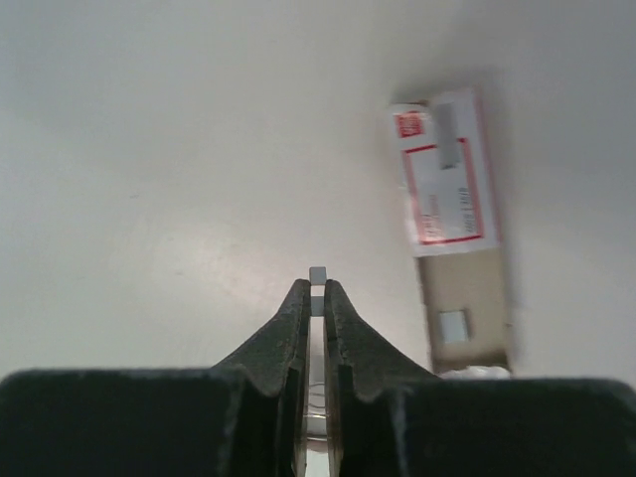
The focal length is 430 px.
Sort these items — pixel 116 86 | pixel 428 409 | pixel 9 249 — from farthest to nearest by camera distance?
pixel 9 249
pixel 116 86
pixel 428 409

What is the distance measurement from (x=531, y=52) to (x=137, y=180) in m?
0.20

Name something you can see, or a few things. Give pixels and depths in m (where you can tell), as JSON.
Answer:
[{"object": "staples", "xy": [317, 273]}, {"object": "flat box", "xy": [448, 178], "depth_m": 0.177}]

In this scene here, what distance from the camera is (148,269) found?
25.0 cm

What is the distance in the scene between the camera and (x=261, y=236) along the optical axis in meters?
0.23

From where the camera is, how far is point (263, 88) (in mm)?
205

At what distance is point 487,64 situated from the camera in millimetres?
177

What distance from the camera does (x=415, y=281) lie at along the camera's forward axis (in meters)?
0.21

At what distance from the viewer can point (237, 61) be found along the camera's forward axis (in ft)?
0.67

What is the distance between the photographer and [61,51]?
0.751 feet

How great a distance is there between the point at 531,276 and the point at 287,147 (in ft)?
0.42

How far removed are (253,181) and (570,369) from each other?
0.587 ft

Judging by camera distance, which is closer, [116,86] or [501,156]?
[501,156]

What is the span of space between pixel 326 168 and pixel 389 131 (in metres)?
0.03

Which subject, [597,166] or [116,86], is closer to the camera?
[597,166]

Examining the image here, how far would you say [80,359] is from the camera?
0.931 ft

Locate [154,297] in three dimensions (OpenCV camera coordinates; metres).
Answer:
(-0.097, 0.035, 0.254)

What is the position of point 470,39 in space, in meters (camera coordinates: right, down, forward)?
(0.064, -0.083, 0.176)
